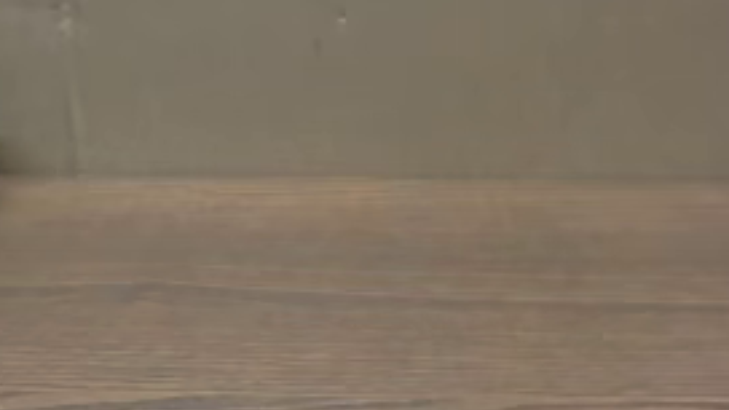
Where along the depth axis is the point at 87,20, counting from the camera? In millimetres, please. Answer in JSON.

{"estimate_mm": 589}

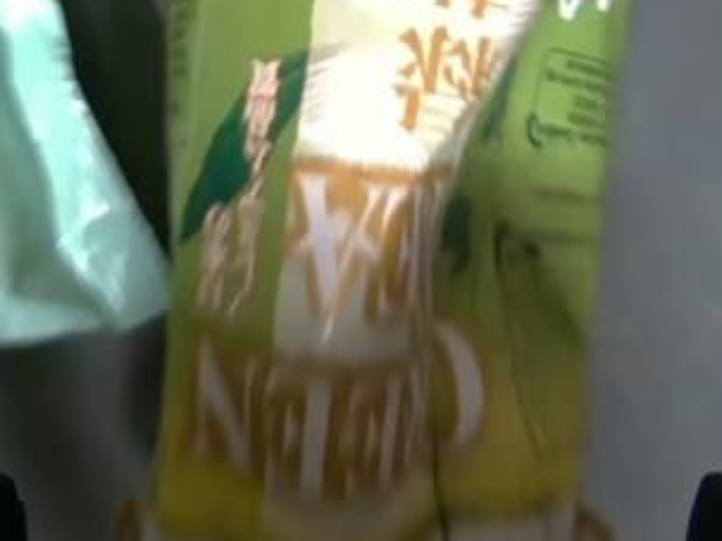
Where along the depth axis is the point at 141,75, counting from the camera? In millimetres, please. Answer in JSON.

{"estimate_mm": 110}

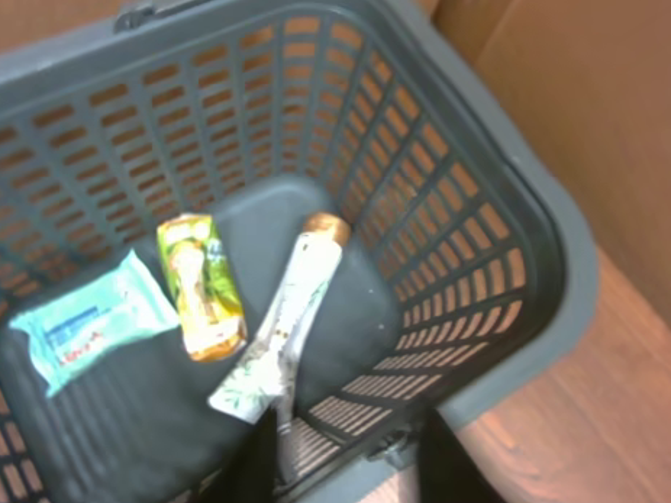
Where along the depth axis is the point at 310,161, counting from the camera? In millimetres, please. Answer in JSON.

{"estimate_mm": 499}

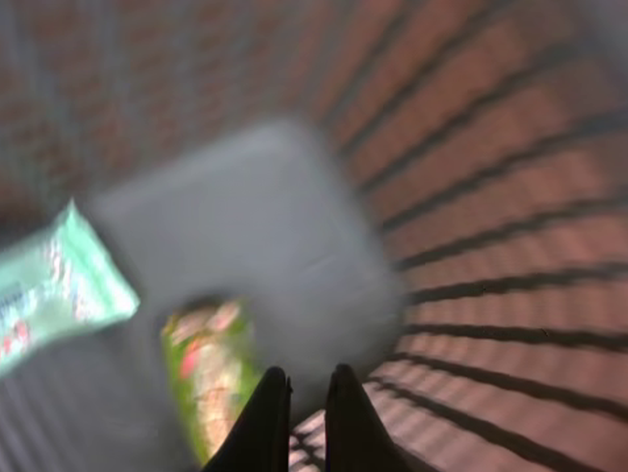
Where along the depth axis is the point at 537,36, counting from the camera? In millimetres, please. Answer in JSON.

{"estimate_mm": 194}

